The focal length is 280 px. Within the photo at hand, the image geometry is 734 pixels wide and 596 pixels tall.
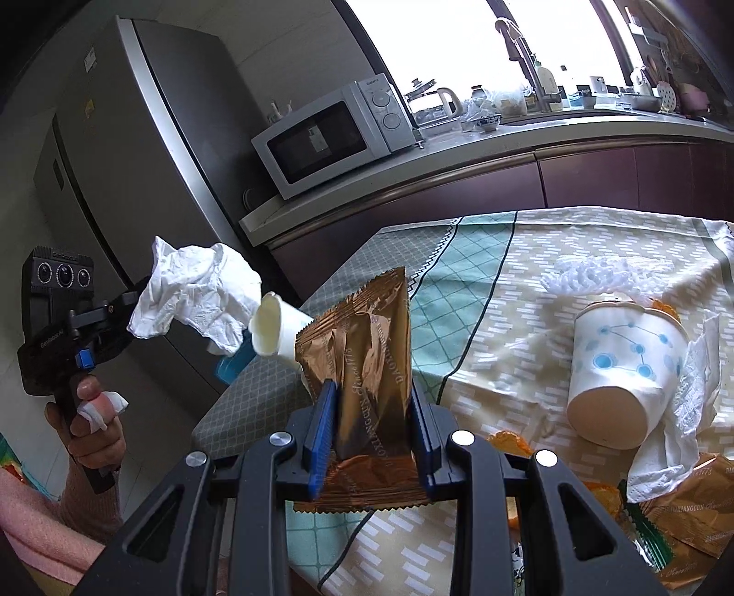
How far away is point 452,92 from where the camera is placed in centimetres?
72.2

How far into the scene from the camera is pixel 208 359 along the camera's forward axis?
88.8cm

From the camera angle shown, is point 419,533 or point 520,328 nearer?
point 419,533

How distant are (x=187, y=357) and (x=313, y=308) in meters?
0.843

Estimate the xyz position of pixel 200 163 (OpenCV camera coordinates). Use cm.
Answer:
(-43.6, -39.9, 55.4)

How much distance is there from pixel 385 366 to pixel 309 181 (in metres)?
0.804

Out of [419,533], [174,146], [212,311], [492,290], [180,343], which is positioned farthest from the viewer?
[180,343]

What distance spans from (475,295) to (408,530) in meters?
0.204

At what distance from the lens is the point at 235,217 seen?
0.661 metres

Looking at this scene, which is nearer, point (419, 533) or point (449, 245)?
point (419, 533)

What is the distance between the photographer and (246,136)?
0.771 meters

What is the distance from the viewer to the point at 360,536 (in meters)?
0.126

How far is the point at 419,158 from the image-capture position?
0.522 m

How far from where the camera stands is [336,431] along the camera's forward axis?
0.104 m

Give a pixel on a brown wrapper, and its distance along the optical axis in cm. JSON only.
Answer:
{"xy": [367, 349], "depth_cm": 11.4}

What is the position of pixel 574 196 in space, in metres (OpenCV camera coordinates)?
(0.498, -0.294, 0.503)

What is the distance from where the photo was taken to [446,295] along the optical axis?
0.270m

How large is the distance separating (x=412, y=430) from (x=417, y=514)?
0.079 m
